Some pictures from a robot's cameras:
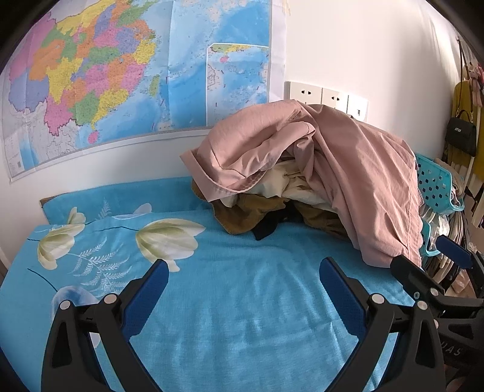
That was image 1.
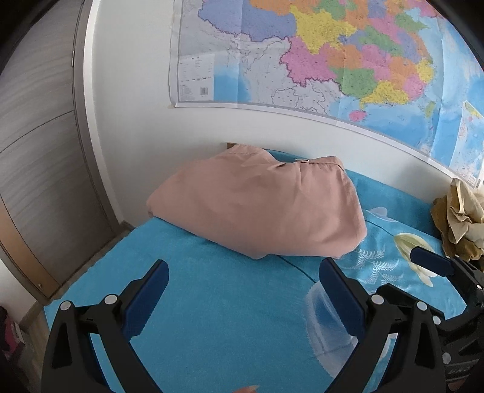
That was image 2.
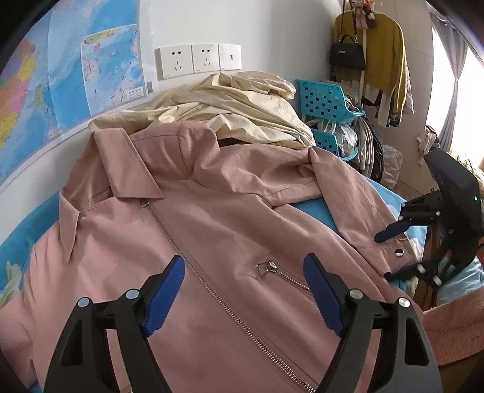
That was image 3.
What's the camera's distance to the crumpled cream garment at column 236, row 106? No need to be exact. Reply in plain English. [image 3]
The depth of the crumpled cream garment at column 236, row 106 is 0.32 meters.
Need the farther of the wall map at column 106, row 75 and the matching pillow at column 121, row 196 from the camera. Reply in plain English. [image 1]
When the wall map at column 106, row 75 and the matching pillow at column 121, row 196 are compared by camera distance, the farther is the matching pillow.
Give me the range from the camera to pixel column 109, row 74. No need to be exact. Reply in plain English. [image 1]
Pixel column 109, row 74 has a depth from the camera of 0.24 meters.
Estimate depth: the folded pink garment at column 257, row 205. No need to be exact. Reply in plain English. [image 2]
The distance between the camera and the folded pink garment at column 257, row 205 comes out to 0.25 meters.
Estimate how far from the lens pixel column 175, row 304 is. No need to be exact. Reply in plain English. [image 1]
Looking through the camera, pixel column 175, row 304 is about 0.21 meters away.
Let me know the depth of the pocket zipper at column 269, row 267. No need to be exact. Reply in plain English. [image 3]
The pocket zipper at column 269, row 267 has a depth from the camera of 0.18 meters.
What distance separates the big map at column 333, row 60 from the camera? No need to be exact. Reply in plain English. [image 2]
The big map at column 333, row 60 has a depth from the camera of 0.26 meters.
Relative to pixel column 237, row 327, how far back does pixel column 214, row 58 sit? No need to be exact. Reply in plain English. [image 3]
Compared with pixel column 237, row 327, pixel column 214, row 58 is farther from the lens by 0.22 meters.
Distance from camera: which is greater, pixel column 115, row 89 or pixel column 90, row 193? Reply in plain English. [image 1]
Comparing pixel column 90, row 193 and pixel column 115, row 89, the more distant object is pixel column 90, row 193.
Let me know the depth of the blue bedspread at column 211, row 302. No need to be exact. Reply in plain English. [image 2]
The z-distance from the camera to the blue bedspread at column 211, row 302 is 0.18 meters.
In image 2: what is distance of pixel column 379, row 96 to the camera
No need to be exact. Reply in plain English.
The estimated depth of pixel column 379, row 96 from the camera is 0.26 meters.
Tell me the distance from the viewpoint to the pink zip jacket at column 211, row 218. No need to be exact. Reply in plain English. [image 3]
The distance from the camera to the pink zip jacket at column 211, row 218 is 0.24 meters.
